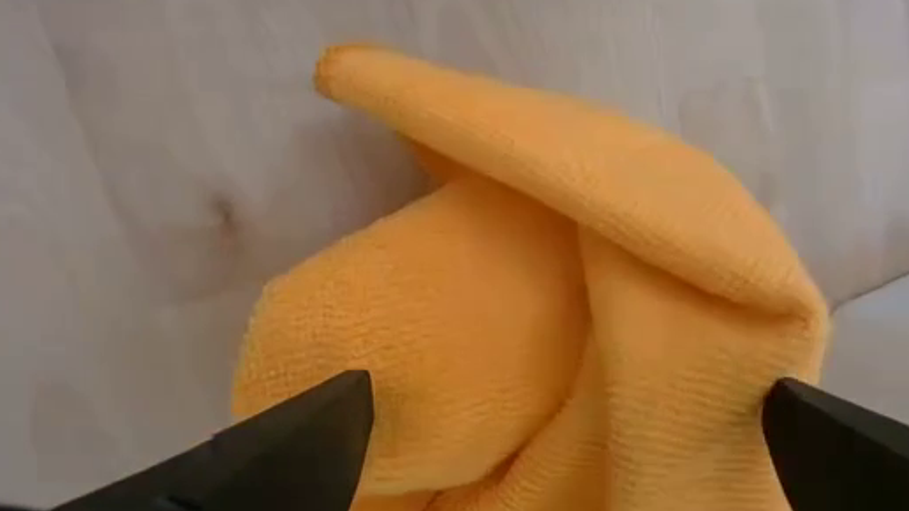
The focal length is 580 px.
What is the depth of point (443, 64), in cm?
18.1
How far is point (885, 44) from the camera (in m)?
0.263
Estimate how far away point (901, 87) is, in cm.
26.9
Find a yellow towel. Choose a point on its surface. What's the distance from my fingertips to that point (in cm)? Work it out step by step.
Where the fingertips would meet: pixel (575, 393), depth ≈ 10.9 cm
Yellow towel: pixel (573, 309), depth ≈ 12.1 cm
Forward = object depth - fingertip depth = 12.1 - 10.9 = 1.2 cm
Right of the fingertips ≈ 0.1 cm
Down from the fingertips ≈ -1.6 cm
Total distance = √(forward² + right² + down²) = √(1.2² + 0.1² + (-1.6)²) = 2.0 cm
